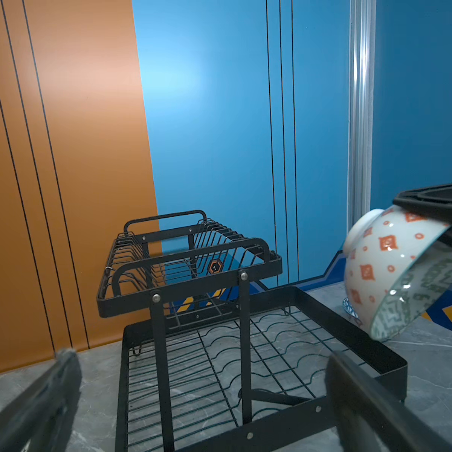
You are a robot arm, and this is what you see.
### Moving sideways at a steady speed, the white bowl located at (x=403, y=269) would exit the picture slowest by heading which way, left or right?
left

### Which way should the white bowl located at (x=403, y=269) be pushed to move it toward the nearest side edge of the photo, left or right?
right

